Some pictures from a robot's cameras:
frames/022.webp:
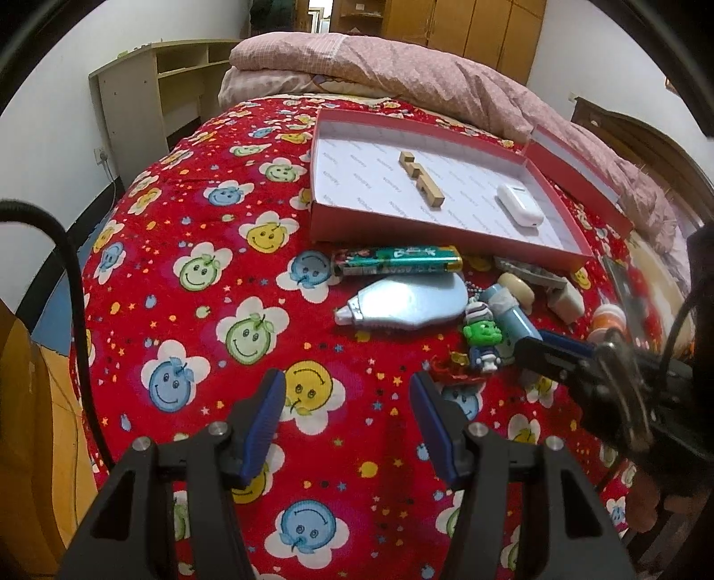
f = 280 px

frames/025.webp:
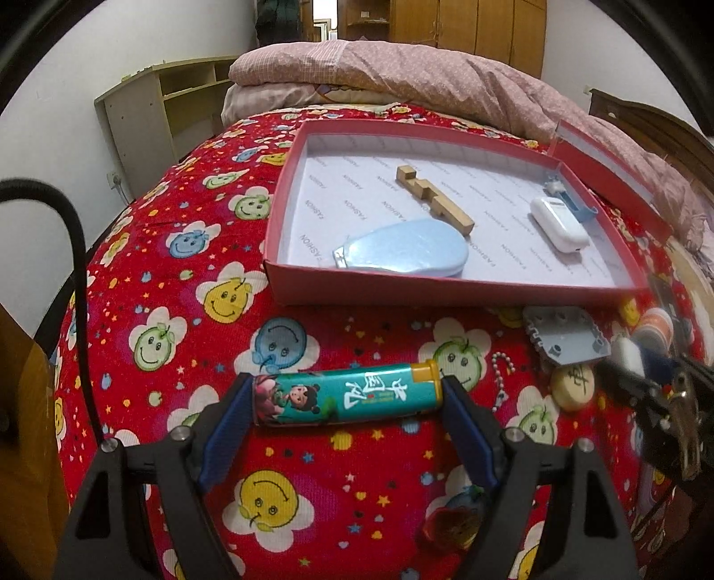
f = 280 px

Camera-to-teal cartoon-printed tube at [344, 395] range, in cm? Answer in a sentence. That's 10.6 cm.
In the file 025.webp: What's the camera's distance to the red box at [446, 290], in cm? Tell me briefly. Depth: 11.7 cm.
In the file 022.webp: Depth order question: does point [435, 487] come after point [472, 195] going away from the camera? no
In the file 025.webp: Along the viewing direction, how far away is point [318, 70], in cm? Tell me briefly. Close to 48.9 cm.
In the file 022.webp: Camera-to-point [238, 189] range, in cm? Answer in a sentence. The depth is 19.9 cm.
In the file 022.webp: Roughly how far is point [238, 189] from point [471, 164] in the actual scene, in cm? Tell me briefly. 26.7 cm
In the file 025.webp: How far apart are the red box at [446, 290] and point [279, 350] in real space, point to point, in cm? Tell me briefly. Estimated: 8.2 cm.
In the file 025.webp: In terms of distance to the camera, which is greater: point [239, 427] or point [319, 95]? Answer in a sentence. Point [319, 95], it's more distant.
